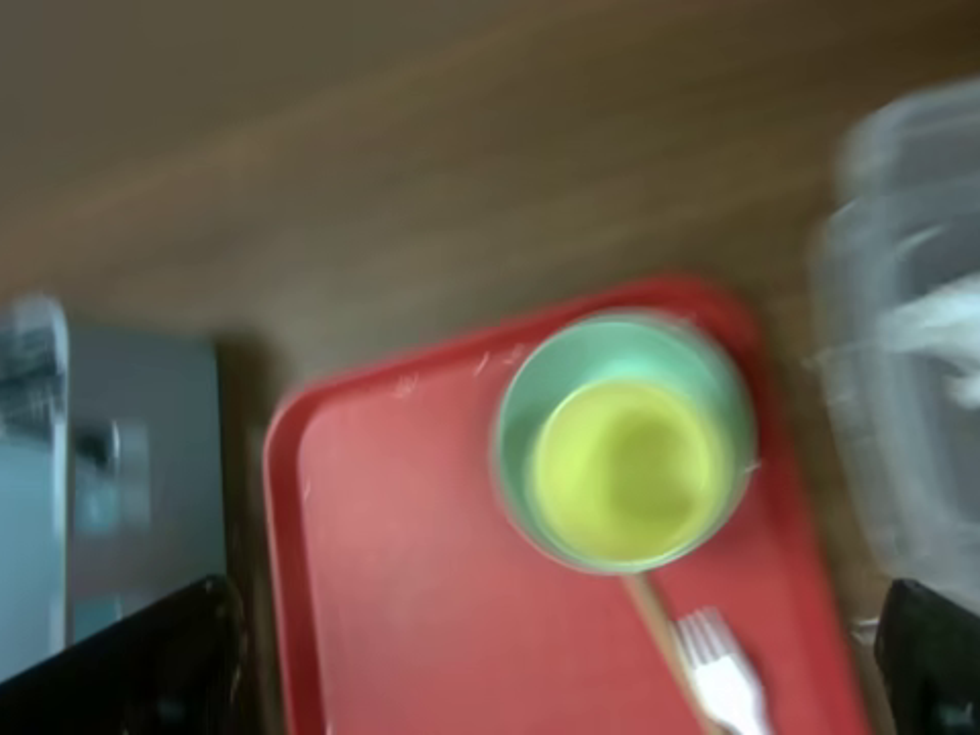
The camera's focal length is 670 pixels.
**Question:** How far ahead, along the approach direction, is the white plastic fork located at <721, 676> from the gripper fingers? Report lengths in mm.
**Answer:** ~155mm

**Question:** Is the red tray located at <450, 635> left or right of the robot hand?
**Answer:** Left

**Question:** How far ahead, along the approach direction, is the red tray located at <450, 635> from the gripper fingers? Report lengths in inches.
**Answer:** ~7.8in

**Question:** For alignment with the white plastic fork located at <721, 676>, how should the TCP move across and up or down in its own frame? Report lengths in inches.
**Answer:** 3.0in to the right, then 7.7in down

